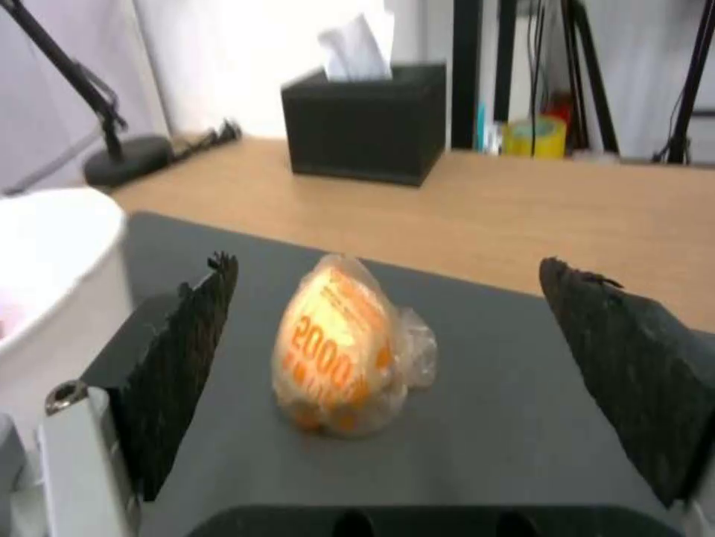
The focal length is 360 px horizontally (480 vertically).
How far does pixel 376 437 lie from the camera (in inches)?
8.44

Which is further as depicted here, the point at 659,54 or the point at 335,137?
the point at 659,54

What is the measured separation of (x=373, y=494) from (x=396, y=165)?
0.32 meters

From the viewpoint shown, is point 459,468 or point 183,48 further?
point 183,48

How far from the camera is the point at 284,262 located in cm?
35.7

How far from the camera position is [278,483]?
202 millimetres

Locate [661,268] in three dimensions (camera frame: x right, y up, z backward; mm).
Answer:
(244, -1, -289)

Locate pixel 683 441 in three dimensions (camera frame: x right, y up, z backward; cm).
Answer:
(6.6, -2.7, -7.3)

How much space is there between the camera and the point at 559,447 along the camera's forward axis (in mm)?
197

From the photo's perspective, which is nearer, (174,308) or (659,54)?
(174,308)

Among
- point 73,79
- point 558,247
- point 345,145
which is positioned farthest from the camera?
point 73,79

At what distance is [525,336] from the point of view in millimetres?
255

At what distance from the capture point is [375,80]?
445 mm

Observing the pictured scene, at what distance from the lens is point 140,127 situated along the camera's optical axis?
2.523 feet

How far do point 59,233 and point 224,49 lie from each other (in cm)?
47.0

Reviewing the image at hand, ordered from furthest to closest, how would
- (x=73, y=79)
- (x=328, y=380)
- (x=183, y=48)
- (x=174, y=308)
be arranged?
(x=183, y=48) > (x=73, y=79) > (x=328, y=380) > (x=174, y=308)

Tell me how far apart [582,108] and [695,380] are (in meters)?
2.50

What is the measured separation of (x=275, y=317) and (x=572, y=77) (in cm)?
234.3

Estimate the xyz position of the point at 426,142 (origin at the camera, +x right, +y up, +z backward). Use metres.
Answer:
(0.083, 0.115, -0.448)

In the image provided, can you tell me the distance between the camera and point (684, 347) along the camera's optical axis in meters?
0.08

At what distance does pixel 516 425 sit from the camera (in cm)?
20.9

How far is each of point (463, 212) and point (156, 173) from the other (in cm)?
50.1

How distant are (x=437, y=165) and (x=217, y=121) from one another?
0.48 metres
